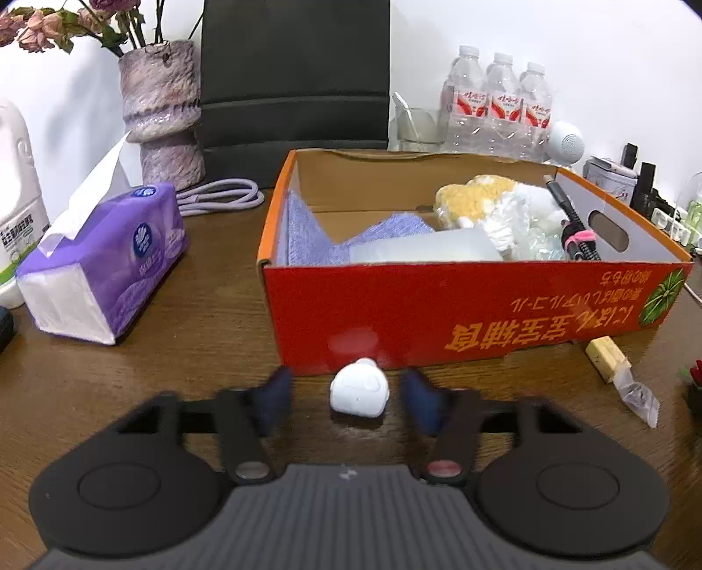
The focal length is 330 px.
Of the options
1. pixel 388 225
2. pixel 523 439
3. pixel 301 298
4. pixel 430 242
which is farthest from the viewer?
pixel 388 225

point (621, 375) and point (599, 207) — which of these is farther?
point (599, 207)

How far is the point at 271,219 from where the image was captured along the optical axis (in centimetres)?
16.3

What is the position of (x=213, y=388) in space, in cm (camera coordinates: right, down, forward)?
(-7.4, 5.2, 16.4)

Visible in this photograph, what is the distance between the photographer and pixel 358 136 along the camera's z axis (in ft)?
1.32

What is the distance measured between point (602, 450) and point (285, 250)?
0.15 m

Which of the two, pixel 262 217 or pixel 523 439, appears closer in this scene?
pixel 523 439

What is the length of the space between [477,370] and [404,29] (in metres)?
0.52

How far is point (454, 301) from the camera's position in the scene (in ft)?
0.48

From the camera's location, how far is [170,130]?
376 millimetres

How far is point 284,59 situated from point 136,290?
1.097ft

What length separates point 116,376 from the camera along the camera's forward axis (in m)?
0.16

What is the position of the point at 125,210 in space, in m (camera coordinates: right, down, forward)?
(-0.164, -0.061, 0.194)

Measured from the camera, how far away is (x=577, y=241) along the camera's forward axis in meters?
0.18

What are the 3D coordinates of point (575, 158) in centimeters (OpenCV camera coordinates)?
(40.6, -24.4, 45.0)

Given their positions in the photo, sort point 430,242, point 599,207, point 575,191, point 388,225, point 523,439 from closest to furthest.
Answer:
point 523,439
point 430,242
point 388,225
point 599,207
point 575,191

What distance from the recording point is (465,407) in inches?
3.41

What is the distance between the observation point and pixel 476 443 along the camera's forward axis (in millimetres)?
69

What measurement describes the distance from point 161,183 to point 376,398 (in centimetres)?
25.0

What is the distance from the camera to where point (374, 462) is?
13.3 cm

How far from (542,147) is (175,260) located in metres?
0.58

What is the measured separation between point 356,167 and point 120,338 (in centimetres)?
27.0

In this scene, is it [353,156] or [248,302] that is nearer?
[248,302]
